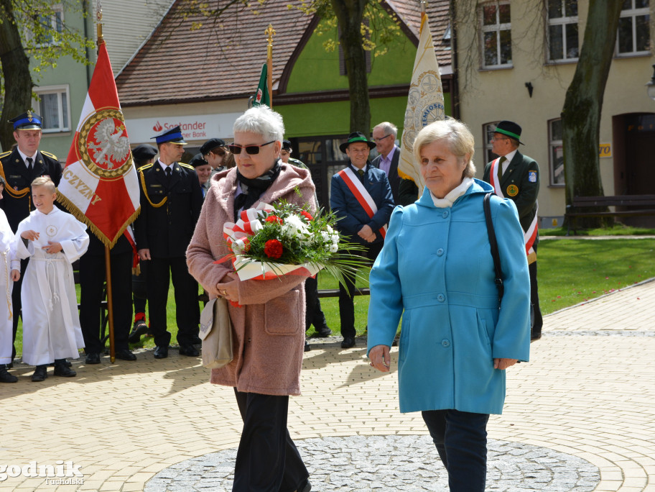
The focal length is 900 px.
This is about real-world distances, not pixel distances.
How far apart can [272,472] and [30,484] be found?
177cm

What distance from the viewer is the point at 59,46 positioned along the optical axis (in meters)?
30.0

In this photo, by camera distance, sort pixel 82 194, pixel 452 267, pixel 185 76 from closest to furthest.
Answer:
pixel 452 267
pixel 82 194
pixel 185 76

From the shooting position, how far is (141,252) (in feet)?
33.0

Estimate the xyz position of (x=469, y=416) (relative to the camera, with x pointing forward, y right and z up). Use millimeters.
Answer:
(4121, 648, -776)

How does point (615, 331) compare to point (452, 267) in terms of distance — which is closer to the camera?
point (452, 267)

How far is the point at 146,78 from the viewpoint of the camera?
35.9m

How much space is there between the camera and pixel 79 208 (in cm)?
966

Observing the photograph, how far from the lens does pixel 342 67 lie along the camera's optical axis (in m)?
32.3

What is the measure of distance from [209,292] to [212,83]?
99.4 feet

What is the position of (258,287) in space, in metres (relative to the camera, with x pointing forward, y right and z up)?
(4.56, -0.35, -0.21)

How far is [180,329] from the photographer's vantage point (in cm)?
1017

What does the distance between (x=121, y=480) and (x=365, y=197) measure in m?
5.21

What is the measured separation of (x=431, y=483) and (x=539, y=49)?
2622cm

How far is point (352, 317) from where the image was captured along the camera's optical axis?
10.4 metres

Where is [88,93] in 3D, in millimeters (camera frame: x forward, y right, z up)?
(9921, -2633, 1683)

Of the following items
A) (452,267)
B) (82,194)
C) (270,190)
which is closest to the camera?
(452,267)

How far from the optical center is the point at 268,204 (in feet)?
15.6

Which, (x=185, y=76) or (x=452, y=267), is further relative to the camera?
(x=185, y=76)

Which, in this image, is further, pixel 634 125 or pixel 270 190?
pixel 634 125

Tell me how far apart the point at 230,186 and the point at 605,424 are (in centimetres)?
329

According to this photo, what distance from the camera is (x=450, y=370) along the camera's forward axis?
413cm

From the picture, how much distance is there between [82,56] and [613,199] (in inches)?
827
